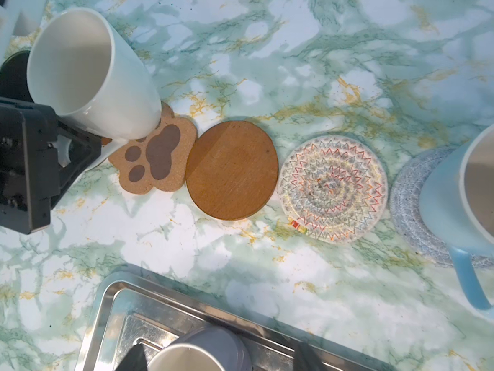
Q: If the gripper picked up the white mug at (114, 114), would it bring it closer to the camera or farther from the camera to place it at the metal tray at (144, 313)?
A: Farther.
Q: Is the metal tray at (144, 313) on the right-hand or left-hand side of the brown disc at (231, 168) in this picture?
A: Left.
Q: On which side of the paw-print coaster at (150, 161) does the gripper appear in the picture, right or left?
A: Right.
Q: Quick one: is the gripper right or left of the white mug at (114, 114) in the frame?
A: Right.
Q: In this photo, would you say the brown disc at (231, 168) is down or up from the metal tray at (144, 313)?
A: Up.
Q: To place the paw-print coaster at (150, 161) at the metal tray at (144, 313), would a person move it down or up in the picture?
A: Down.
Q: Imagine the robot picked up the paw-print coaster at (150, 161) and placed it at the white mug at (114, 114). Would it have moved the object closer to the camera or farther from the camera?
A: Closer.
